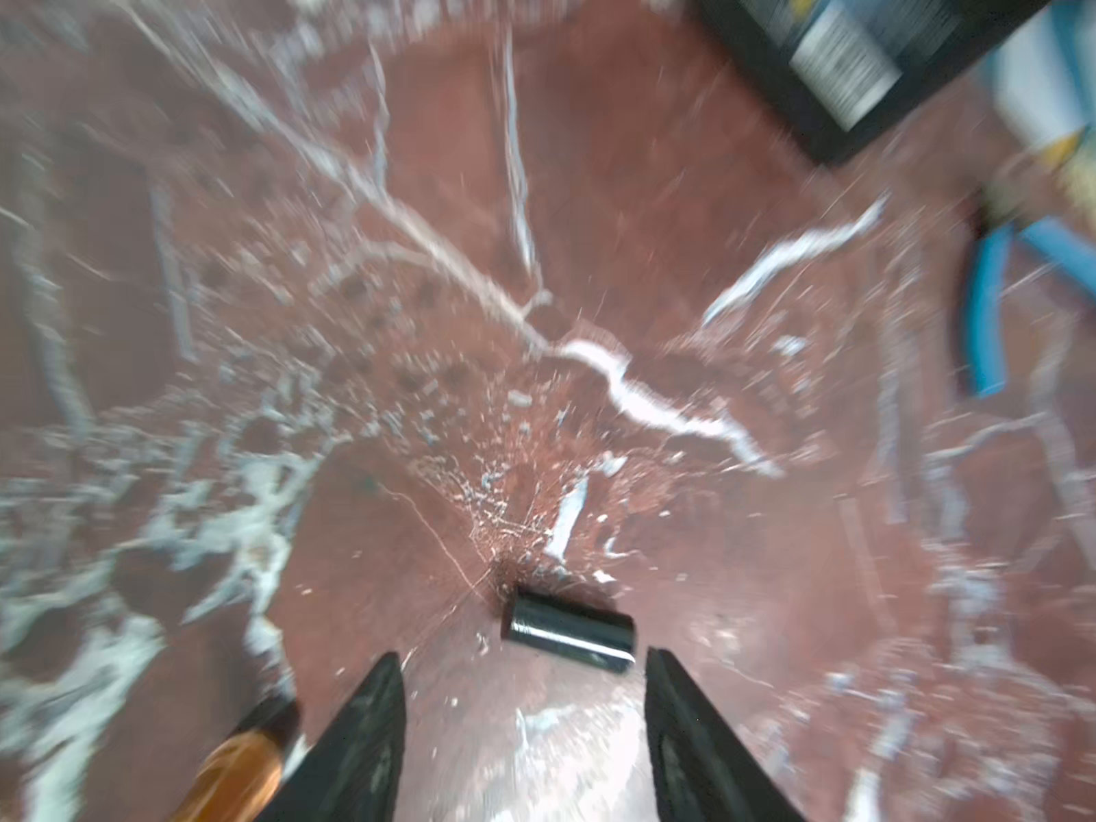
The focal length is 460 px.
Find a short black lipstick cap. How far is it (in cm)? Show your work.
Pixel: (570, 633)
Opposite edges: (503, 608), (636, 649)
Size in pixels = √((636 - 503)² + (649 - 608)²) = 139 px
Physical size ≈ 5.2 cm
Distance = focal length · physical size / size in pixels = 460 · 5.2 / 139 = 17.2 cm
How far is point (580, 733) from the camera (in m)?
0.177
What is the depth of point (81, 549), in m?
0.158
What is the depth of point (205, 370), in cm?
17.4
